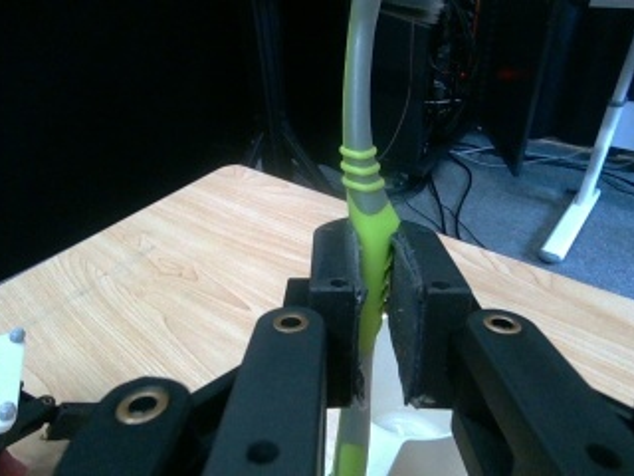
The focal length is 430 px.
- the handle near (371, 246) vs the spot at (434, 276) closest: the spot at (434, 276)
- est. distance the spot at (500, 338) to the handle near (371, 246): 0.04m
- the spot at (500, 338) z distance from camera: 0.07m
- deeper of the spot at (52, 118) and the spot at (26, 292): the spot at (52, 118)
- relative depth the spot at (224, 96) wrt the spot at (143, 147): 0.20m
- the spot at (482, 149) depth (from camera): 1.97m
